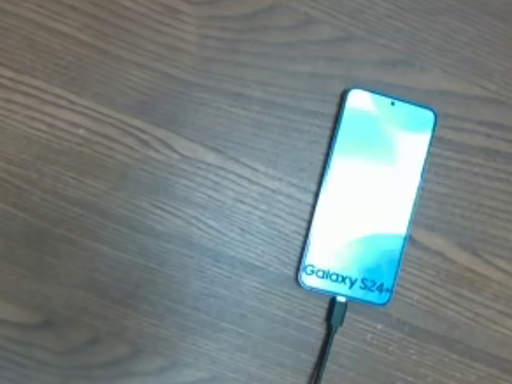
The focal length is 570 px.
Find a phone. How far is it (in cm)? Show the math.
Location: (383, 127)
Edge pixels: (342, 295), (392, 98)
Size in the image = √((392 - 342)² + (295 - 98)²) = 203 px
Actual size ≈ 15.4 cm
Depth = focal length × actual size / size in the image = 570 × 15.4 / 203 = 43.2 cm
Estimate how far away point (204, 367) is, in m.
0.435
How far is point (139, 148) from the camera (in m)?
0.424
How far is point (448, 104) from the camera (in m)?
0.445
